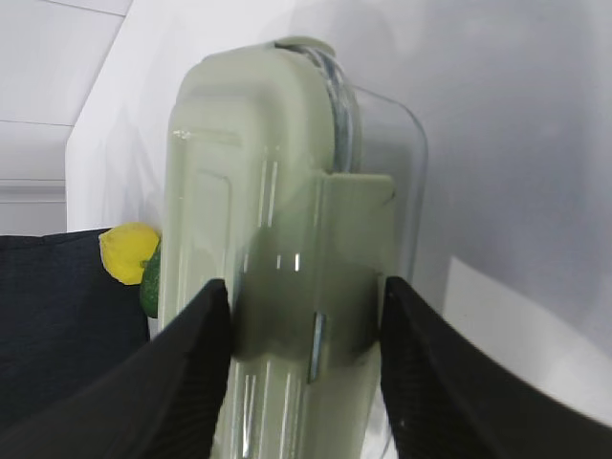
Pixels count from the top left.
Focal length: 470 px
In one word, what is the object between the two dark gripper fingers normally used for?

Storage

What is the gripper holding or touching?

A pale green lidded container

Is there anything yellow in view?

Yes, on the left side

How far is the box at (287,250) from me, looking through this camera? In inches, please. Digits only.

4.0

